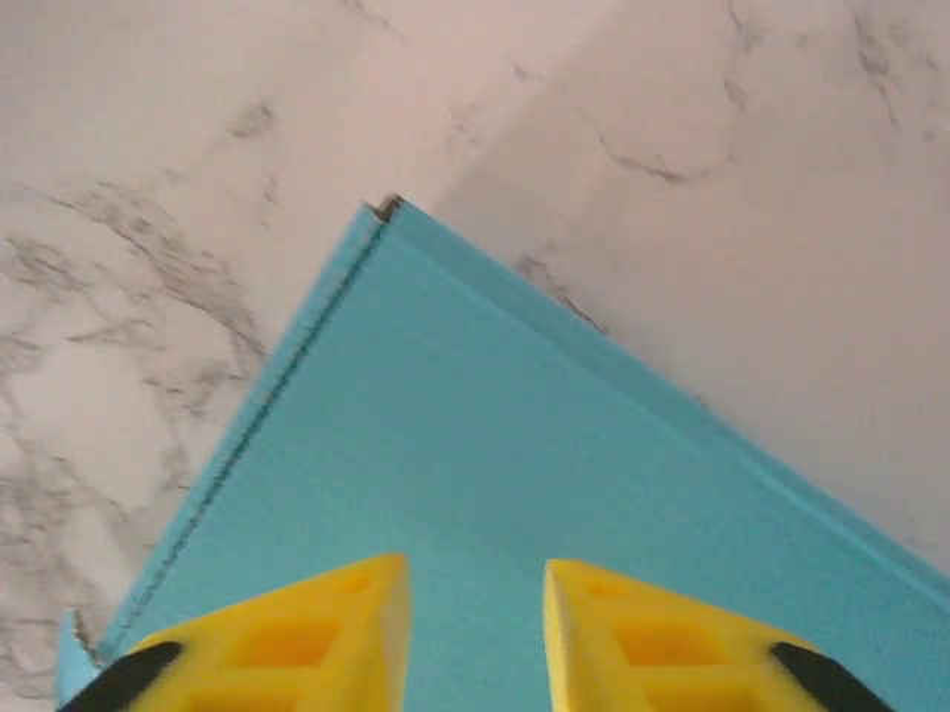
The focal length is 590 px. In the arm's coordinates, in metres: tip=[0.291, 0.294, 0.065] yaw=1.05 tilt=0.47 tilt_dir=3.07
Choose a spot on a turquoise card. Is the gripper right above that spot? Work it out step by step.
Turquoise card: at (437, 416)
Going straight down, the gripper lands at: (505, 538)
Gap right in the picture ≈ -0.014 m
Gap up in the picture ≈ 0.024 m
Picture right, in the arm's axes = (cos(yaw), sin(yaw)) = (cos(1.05), sin(1.05)) = (0.498, 0.867)
Picture up, in the arm's axes = (-sin(yaw), cos(yaw)) = (-0.867, 0.498)
Move = gap right × picture right + gap up × picture up = -0.014 × (0.498, 0.867) + 0.024 × (-0.867, 0.498) = (-0.028, 0.000) m
Goal = tip + move = (0.291, 0.294) + (-0.028, 0.000) = (0.263, 0.294) m
Distance to move = √((-0.028)² + 0.000²) = 0.028 m
Lined up (within 0.02 m)? 0.028 ≥ 0.02, so no
